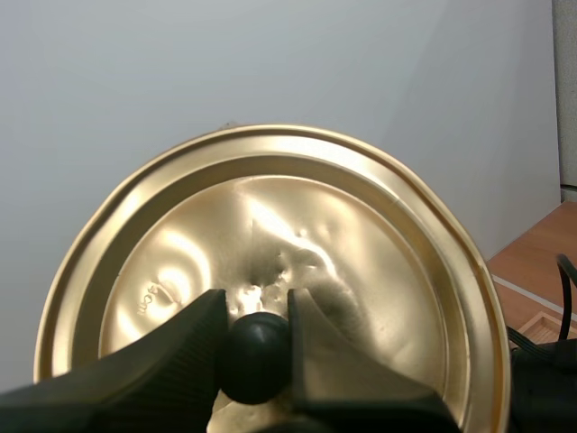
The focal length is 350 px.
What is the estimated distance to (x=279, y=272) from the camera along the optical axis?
5.53 inches

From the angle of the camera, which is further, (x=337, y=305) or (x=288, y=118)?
(x=288, y=118)

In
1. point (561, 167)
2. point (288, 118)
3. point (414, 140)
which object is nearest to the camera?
point (288, 118)

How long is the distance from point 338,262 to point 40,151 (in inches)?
13.02

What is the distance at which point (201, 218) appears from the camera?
0.149m

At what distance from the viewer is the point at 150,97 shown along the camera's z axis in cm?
35.5

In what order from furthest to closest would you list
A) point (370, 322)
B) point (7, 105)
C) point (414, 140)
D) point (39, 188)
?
point (414, 140)
point (39, 188)
point (7, 105)
point (370, 322)

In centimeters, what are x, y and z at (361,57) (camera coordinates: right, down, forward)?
(8.5, -20.2, 44.5)

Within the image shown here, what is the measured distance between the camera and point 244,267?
0.142 metres

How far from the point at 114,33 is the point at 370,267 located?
1.090ft

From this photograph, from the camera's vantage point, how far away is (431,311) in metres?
0.134

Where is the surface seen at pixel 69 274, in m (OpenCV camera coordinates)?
(-0.092, 0.024, 0.143)

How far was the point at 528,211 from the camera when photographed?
2.319ft

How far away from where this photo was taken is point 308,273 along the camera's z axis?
0.459ft

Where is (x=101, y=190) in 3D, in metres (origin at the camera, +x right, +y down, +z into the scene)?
(-0.201, -0.026, 0.363)

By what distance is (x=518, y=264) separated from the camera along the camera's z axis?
0.656 meters

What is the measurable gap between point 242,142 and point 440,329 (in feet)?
0.355

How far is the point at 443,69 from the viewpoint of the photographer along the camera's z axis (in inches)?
19.91

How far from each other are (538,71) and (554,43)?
61 millimetres

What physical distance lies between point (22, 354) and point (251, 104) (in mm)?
374

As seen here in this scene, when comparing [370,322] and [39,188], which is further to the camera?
[39,188]

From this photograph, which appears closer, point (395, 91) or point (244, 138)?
point (244, 138)

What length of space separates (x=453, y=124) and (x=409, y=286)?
19.28 inches
